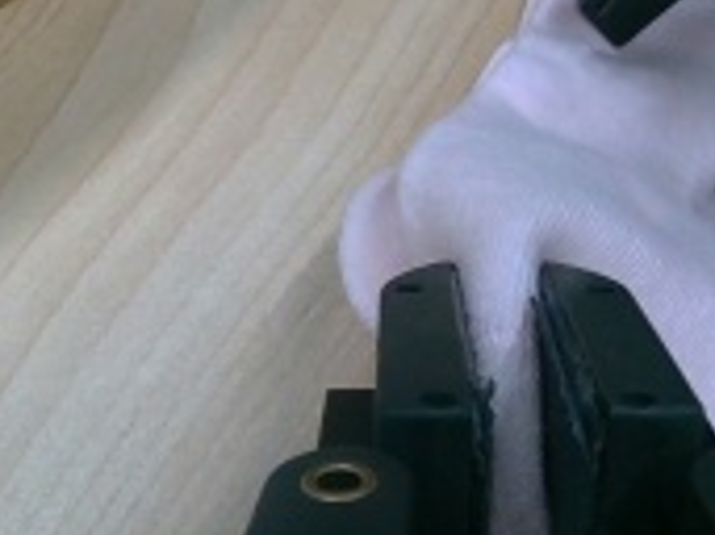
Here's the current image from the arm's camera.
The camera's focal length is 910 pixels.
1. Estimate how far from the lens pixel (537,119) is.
approximately 16.8 cm
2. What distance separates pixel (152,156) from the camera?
approximately 17.3 cm
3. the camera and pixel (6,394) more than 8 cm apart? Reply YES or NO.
YES
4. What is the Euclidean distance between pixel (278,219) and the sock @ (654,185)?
approximately 6.8 cm
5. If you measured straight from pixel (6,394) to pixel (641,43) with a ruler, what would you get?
approximately 13.5 cm
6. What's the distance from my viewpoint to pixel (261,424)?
approximately 14.3 cm
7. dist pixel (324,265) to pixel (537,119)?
approximately 4.8 cm
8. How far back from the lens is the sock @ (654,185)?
approximately 16.2 cm
